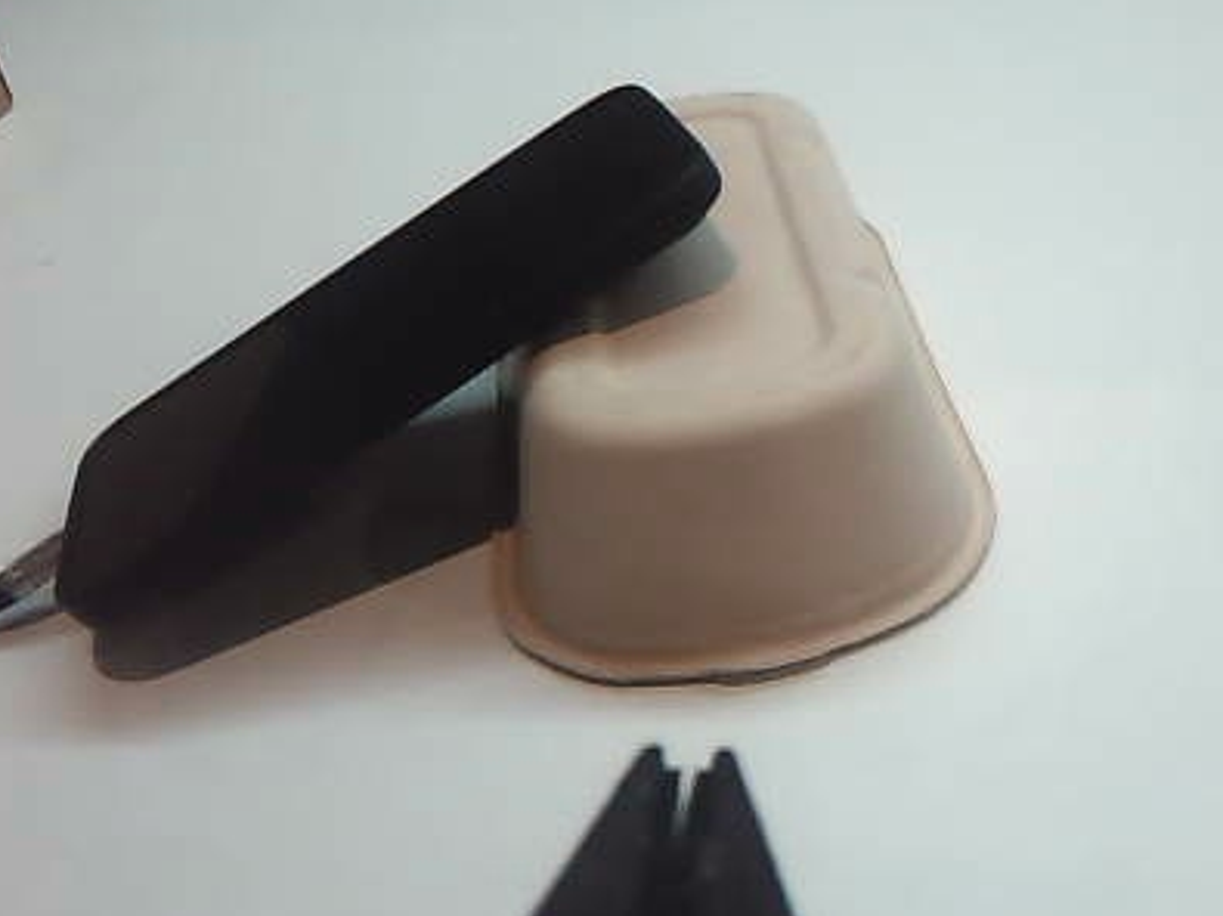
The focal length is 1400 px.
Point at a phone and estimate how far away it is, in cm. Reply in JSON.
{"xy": [202, 481], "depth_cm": 30.6}
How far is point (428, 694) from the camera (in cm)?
29.3
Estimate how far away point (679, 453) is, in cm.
27.8
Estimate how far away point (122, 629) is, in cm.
31.7
